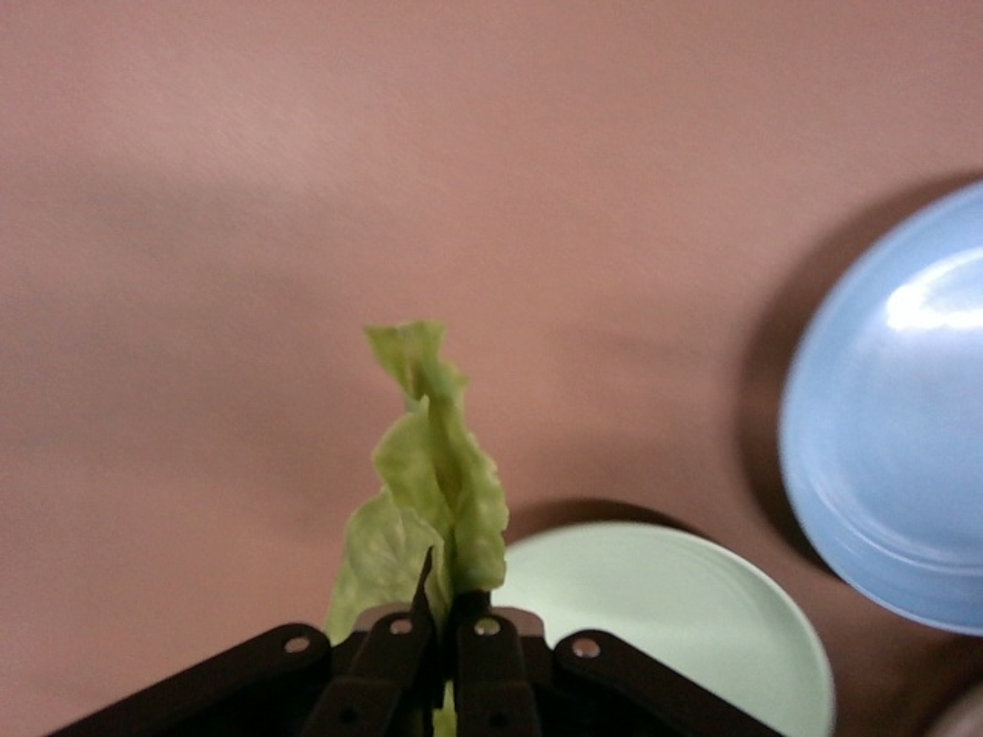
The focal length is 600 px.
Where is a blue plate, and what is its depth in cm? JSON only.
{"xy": [882, 403], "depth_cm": 26.2}
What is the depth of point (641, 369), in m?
0.275
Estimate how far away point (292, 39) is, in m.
0.256
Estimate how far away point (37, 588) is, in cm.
33.4
